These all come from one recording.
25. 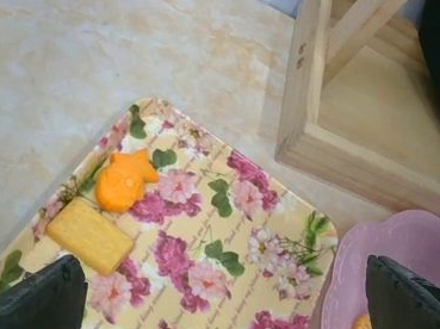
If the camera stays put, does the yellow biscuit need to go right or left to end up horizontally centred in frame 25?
right
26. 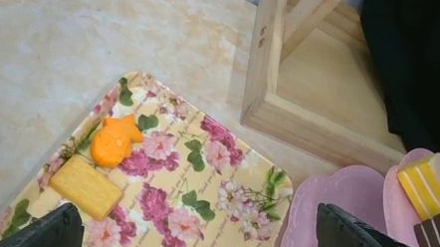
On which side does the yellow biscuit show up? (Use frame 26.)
left
